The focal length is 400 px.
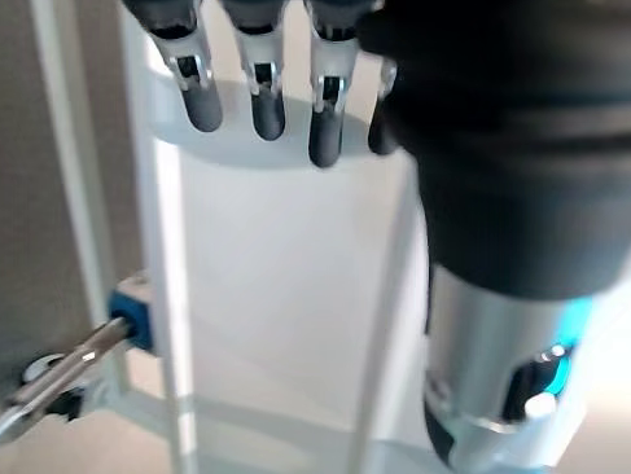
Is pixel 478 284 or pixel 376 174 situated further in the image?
pixel 376 174

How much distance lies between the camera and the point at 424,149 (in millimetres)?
63

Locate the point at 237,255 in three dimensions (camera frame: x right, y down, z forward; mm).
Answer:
(-44, 11, 228)

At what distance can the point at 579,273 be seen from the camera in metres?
0.062

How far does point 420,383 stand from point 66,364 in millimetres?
286

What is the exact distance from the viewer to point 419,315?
7.59 inches

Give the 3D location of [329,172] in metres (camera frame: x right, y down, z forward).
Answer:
(0.006, -0.029, 0.188)

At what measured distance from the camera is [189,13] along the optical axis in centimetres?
11.7

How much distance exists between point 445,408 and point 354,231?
115mm

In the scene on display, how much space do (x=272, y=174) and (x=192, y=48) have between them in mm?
74

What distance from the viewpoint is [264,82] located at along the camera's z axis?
0.154m

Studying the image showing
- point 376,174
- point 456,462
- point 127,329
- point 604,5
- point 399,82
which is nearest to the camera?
point 604,5

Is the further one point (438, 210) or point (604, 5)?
point (438, 210)

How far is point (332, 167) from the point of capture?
18.2 centimetres

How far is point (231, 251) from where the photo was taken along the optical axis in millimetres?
228

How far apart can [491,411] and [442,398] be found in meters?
0.010

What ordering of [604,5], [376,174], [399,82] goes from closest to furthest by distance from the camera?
[604,5]
[399,82]
[376,174]

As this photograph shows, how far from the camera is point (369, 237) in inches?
7.52

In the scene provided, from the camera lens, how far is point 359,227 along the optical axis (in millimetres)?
192

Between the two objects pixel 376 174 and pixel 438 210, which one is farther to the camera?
pixel 376 174

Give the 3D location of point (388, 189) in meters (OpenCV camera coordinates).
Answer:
(0.031, -0.020, 0.179)

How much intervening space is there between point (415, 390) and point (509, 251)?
0.165 metres

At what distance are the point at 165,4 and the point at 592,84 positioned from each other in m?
0.091
